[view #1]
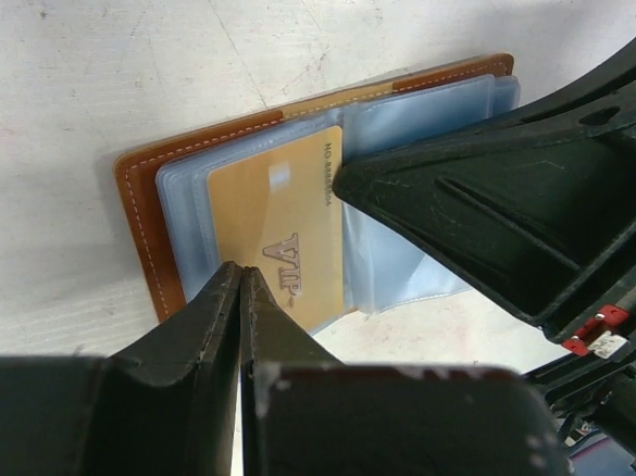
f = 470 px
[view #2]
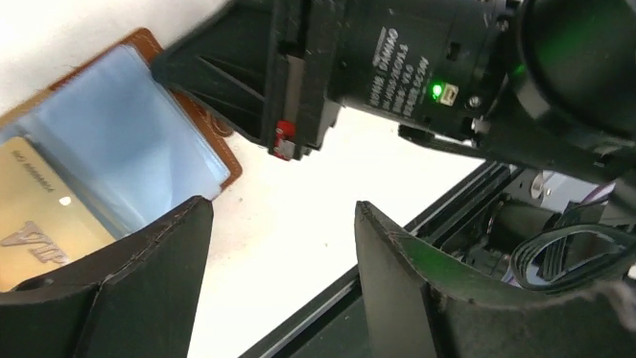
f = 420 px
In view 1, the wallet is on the left.
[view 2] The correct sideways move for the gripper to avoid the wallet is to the right.
